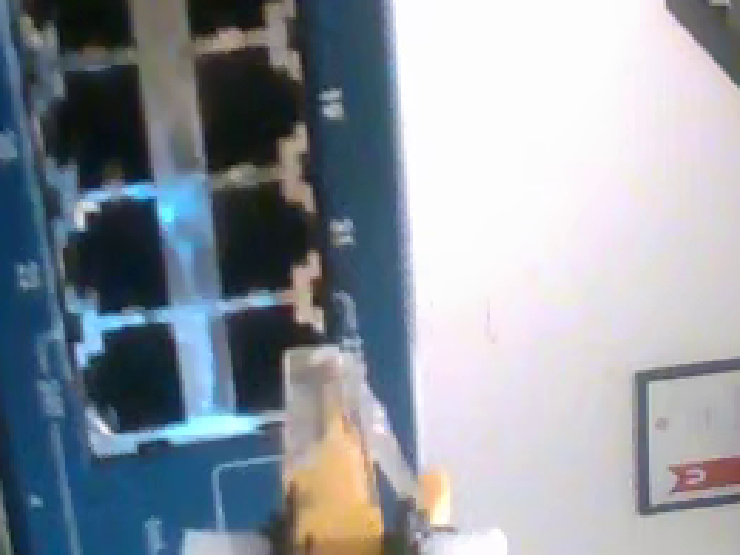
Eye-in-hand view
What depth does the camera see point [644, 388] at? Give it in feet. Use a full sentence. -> Judging by eye, point [644, 388] is 15.3 ft from the camera.
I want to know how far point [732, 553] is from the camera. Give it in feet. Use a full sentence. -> The camera sees point [732, 553] at a depth of 16.5 ft.
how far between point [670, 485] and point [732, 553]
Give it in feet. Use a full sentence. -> The vector from point [670, 485] to point [732, 553] has a length of 1.1 ft.
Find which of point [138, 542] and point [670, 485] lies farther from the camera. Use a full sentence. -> Of point [138, 542] and point [670, 485], the more remote from the camera is point [670, 485].
